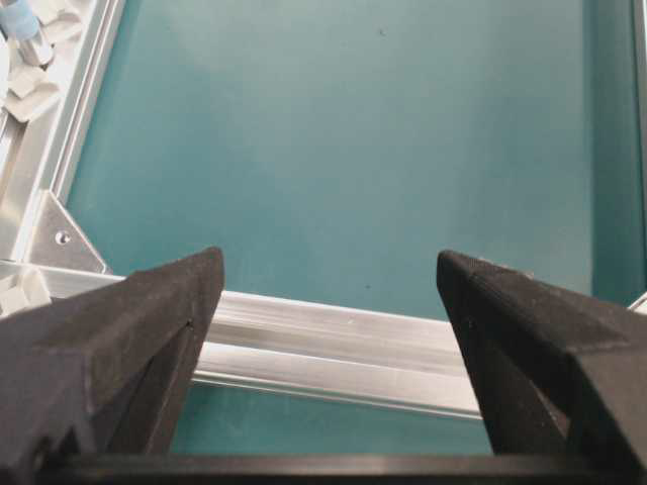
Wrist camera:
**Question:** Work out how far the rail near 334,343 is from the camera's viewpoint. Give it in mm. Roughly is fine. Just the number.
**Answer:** 224

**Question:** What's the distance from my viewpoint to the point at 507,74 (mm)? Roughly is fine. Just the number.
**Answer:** 297

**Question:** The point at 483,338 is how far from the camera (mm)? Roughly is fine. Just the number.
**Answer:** 140

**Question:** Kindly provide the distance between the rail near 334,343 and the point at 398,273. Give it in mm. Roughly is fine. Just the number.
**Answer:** 52

